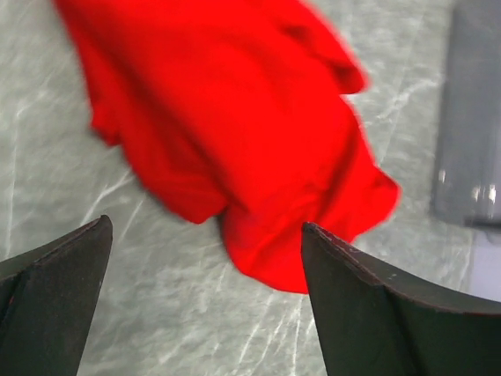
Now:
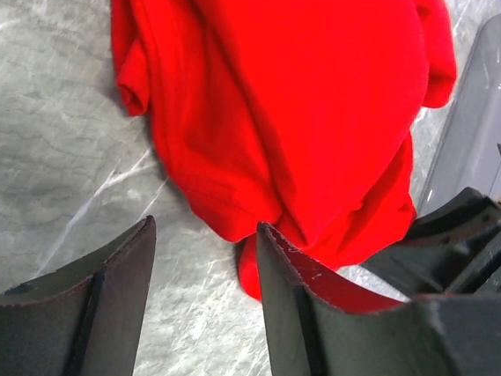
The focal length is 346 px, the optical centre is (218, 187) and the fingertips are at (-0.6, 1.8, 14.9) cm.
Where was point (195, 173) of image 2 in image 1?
[162, 180]
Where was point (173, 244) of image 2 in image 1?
[164, 234]
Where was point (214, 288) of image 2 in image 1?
[210, 269]
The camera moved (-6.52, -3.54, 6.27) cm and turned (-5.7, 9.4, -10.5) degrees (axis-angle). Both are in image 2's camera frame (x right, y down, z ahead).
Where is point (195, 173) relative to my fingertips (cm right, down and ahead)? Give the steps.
Same point in image 1: (162, 180)
Lens distortion: small
Without the rotation = (162, 180) rotated by (5.7, -9.4, 10.5) degrees = (107, 128)
Shift in x = 107 − 195 = -88 px
Pixels from centre = 107 − 218 = -111 px
Depth = (focal length × move right − pixels from centre × move ahead) ÷ shift = (346 × (-6.52) − (-111) × 6.27) ÷ (-88) = (-2255.92 − (-695.97)) ÷ (-88) = -1559.95 ÷ (-88) = 17.7 cm
Right of the camera = (x − centre x) × depth ÷ focal length = (195 − 218) × 17.7 ÷ 346 = -1.2 cm
Down from the camera = (y − centre y) × depth ÷ focal length = (173 − 187) × 17.7 ÷ 346 = -0.7 cm
From the fingertips = (right, down, depth) − fingertips = (-1.2, -0.7, 17.7) − (-0.6, 1.8, 14.9) = (-0.6, -2.5, 2.8) cm
Between the fingers? no
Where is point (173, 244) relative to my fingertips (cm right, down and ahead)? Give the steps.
Same point in image 1: (164, 234)
Lens distortion: small
Without the rotation = (164, 234) rotated by (5.7, -9.4, 10.5) degrees = (100, 184)
Shift in x = 100 − 173 = -73 px
Pixels from centre = 100 − 218 = -118 px
Depth = (focal length × move right − pixels from centre × move ahead) ÷ shift = (346 × (-6.52) − (-118) × 6.27) ÷ (-73) = (-2255.92 − (-739.86)) ÷ (-73) = -1516.06 ÷ (-73) = 20.8 cm
Right of the camera = (x − centre x) × depth ÷ focal length = (173 − 218) × 20.8 ÷ 346 = -2.7 cm
Down from the camera = (y − centre y) × depth ÷ focal length = (244 − 187) × 20.8 ÷ 346 = 3.4 cm
From the fingertips = (right, down, depth) − fingertips = (-2.7, 3.4, 20.8) − (-0.6, 1.8, 14.9) = (-2.1, 1.6, 5.9) cm
Between the fingers? no
